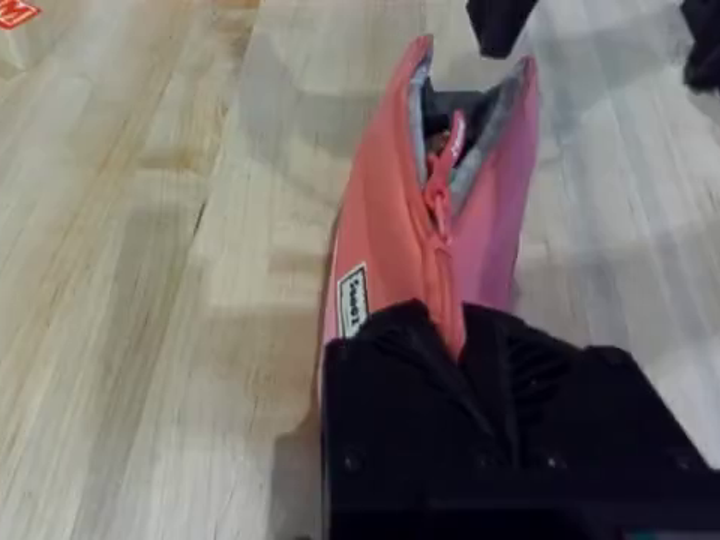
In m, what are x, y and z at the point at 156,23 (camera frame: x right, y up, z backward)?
(-0.153, 0.186, -0.401)

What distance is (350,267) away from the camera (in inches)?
9.57

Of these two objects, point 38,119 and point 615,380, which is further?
point 38,119

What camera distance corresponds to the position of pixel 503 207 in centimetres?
23.7

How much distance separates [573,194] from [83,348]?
1.032ft

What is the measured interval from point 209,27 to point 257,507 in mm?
344

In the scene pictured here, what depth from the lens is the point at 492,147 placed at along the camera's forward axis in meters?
0.238

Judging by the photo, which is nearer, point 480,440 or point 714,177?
point 480,440

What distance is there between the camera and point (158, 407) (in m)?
0.246

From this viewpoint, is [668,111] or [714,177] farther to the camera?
[668,111]

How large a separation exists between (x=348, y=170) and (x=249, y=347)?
14.0cm

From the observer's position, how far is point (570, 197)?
376 millimetres

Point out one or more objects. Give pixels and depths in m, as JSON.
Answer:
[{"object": "table", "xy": [60, 302], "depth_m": 0.265}, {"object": "bag", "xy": [434, 242], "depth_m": 0.208}]

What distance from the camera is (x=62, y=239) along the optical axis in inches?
11.24

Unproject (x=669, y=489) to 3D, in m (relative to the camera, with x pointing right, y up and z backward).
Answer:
(0.053, -0.038, -0.099)

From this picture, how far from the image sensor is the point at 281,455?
24.6cm

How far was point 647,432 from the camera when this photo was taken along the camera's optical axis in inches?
4.68

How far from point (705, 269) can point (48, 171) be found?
40.5 cm
